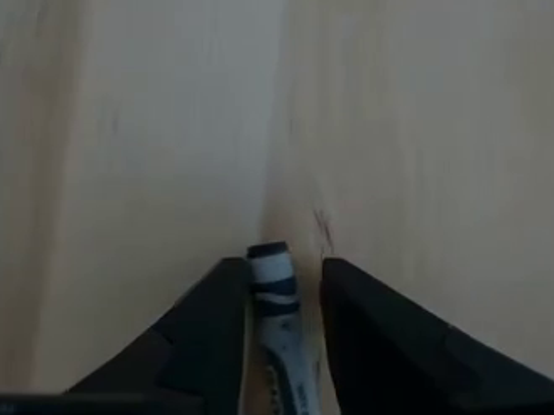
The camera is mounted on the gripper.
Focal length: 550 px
### Does the grey-silver crayon at (276, 318) lie closer than 1 inch to the tips of the claw? Answer in JSON.
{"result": true}

